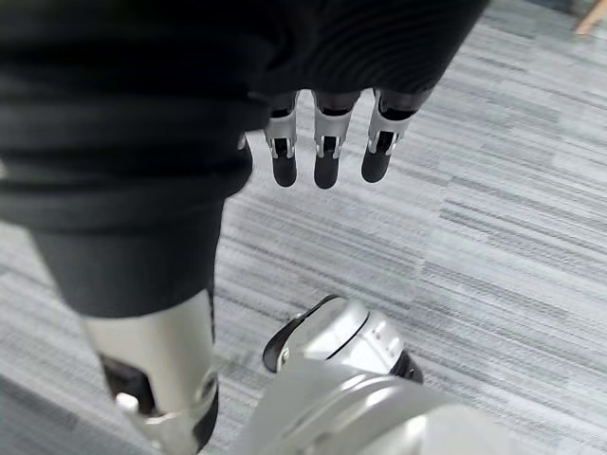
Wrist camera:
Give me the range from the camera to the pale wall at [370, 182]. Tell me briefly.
I can't find the pale wall in this picture.
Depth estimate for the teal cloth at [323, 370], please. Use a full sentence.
I can't answer that: there isn't a teal cloth in the photo.
pixel [289, 294] further than 37 cm from cam
True or false?
True.
